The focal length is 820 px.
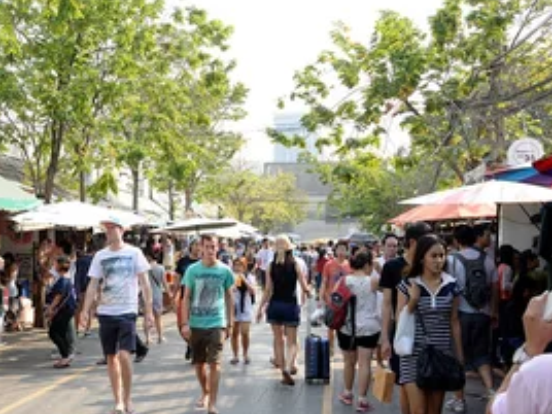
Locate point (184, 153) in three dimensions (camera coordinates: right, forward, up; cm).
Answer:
(-266, 2369, 154)

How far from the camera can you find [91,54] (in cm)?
1590

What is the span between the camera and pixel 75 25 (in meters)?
15.1

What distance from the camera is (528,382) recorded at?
2443 mm

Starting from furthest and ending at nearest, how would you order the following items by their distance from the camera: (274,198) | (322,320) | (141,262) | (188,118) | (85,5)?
(274,198)
(188,118)
(85,5)
(322,320)
(141,262)

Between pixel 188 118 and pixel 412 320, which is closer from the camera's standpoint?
pixel 412 320

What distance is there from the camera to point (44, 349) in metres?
13.9

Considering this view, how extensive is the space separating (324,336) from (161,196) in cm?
3368

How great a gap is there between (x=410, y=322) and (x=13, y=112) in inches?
532

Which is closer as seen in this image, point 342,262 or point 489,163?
point 342,262

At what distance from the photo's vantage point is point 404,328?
6162 mm

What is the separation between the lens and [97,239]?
15567 mm

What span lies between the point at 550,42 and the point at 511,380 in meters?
17.7

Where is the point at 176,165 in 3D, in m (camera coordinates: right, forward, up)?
(-3.18, 25.92, 1.30)

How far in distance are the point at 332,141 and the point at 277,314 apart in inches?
417

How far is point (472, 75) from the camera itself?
1699cm

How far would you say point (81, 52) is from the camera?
50.3ft

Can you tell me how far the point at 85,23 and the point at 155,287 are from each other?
507 cm

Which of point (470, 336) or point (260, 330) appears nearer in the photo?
point (470, 336)

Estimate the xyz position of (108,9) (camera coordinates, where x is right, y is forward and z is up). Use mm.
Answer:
(-3129, 15255, 3664)

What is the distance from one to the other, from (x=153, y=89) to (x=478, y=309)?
11734 mm

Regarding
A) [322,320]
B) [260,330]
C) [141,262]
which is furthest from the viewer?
[260,330]

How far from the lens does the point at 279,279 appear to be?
10450mm
